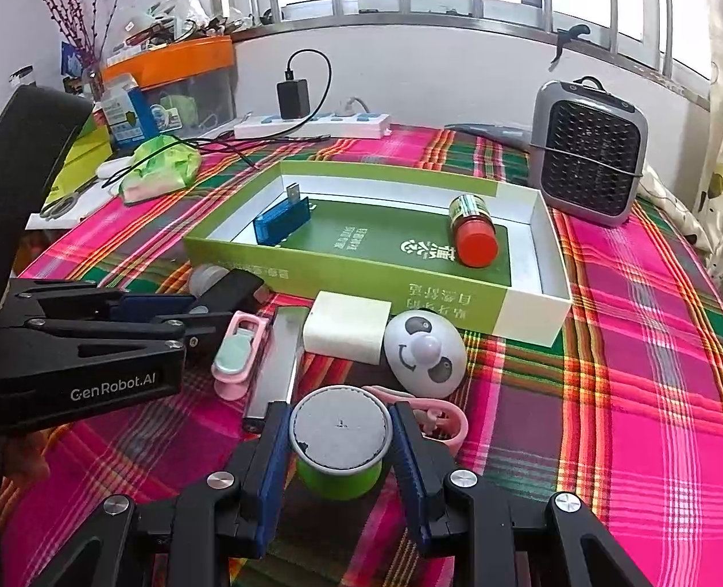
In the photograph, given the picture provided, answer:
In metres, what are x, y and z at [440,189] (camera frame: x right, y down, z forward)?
(0.068, -0.090, 0.288)

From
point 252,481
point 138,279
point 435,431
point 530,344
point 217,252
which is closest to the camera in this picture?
point 252,481

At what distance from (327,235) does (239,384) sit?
0.485ft

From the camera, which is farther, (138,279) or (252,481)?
(138,279)

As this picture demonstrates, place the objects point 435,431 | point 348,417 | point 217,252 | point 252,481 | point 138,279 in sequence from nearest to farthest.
point 252,481 → point 348,417 → point 435,431 → point 217,252 → point 138,279

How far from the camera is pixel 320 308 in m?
0.18

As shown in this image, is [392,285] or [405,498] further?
[392,285]

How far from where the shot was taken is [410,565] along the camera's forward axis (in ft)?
0.33

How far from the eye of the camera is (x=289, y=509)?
4.66 inches

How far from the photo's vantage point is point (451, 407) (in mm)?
136

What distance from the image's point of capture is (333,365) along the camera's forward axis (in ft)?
0.57

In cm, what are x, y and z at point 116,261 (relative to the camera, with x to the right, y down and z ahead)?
(-22.0, -3.4, 26.5)

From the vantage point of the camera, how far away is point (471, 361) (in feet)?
0.57

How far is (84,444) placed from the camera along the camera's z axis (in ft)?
0.43

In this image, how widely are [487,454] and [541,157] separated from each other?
275mm

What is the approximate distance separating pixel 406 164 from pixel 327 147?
0.14 metres

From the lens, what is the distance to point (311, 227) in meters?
0.28

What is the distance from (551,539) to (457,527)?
0.075 feet

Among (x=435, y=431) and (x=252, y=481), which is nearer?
(x=252, y=481)

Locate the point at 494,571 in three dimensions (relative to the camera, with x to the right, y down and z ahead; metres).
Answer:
(0.026, 0.050, 0.046)

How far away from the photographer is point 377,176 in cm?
30.0

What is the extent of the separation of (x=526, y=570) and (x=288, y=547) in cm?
9.2

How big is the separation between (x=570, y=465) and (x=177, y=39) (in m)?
0.82
